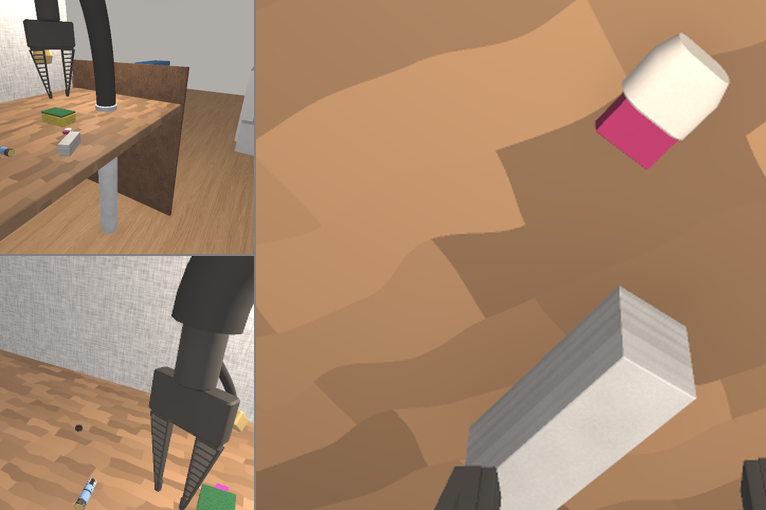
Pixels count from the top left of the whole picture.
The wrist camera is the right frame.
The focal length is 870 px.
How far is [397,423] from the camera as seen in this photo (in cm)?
29.6

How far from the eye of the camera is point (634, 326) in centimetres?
24.3

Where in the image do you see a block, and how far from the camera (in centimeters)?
(584, 406), 24.2 centimeters

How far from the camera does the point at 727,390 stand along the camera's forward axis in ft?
0.914

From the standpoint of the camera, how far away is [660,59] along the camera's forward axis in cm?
20.0

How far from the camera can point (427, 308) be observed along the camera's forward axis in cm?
26.3

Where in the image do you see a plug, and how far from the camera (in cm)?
(664, 100), 20.4 cm

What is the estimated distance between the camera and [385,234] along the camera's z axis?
0.813 feet

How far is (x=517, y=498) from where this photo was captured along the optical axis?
26.9 cm

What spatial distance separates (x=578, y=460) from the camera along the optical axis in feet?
0.842
